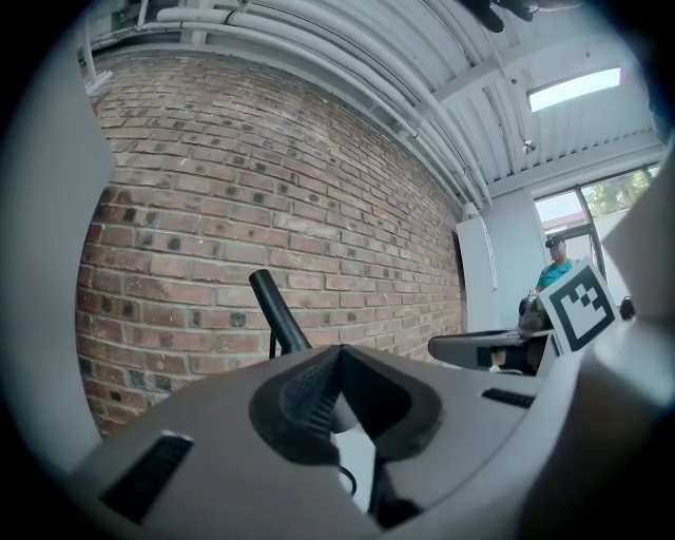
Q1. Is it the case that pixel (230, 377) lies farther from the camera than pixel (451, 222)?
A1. no

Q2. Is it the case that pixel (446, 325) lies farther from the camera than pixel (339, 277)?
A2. yes

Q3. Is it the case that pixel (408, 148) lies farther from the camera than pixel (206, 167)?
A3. yes

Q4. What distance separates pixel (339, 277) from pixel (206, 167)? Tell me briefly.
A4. approx 54.7 centimeters

